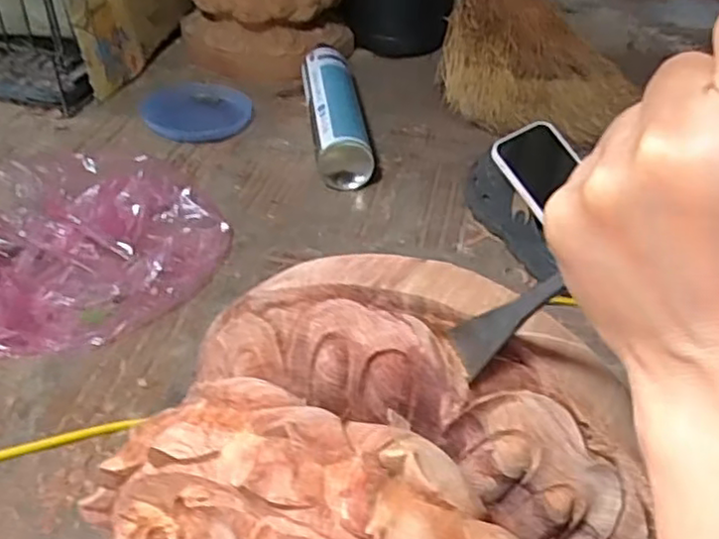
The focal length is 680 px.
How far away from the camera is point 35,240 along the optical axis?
647 mm

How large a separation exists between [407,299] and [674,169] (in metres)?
0.134

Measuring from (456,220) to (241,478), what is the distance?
56.1 cm

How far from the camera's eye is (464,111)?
89.0 cm

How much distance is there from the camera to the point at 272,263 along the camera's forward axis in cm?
69.0

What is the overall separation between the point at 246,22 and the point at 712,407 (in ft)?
2.987

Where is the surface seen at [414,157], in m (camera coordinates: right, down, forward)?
(0.069, -0.142, 0.854)

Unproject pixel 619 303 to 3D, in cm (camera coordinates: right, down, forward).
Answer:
(7.1, 0.9, 18.2)

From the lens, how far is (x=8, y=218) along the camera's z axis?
637mm

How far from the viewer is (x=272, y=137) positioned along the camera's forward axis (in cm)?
87.4

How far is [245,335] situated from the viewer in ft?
1.062

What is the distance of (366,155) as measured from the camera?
2.420 ft

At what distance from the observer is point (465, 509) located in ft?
0.724

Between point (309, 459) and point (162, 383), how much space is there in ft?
1.238

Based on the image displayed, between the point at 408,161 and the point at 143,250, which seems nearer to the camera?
the point at 143,250

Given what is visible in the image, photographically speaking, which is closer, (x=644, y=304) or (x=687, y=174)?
(x=687, y=174)

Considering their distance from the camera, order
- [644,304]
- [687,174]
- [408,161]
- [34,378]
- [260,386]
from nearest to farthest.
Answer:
[687,174]
[644,304]
[260,386]
[34,378]
[408,161]

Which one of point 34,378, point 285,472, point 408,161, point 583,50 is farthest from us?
point 583,50

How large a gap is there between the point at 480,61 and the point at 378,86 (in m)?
0.187

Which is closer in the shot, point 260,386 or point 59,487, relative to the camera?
point 260,386

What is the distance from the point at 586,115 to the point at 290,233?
0.437 m

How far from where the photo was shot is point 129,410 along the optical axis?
54.9 cm

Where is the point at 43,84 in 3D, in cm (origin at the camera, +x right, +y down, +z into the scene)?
(-41.8, -24.5, 92.5)
